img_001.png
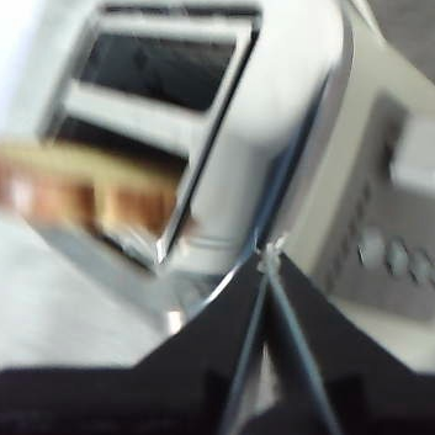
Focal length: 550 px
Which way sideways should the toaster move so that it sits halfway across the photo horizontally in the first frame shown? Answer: Left.
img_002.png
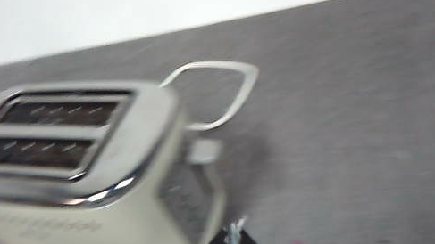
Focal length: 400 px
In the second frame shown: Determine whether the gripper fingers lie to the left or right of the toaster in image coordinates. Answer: Right.
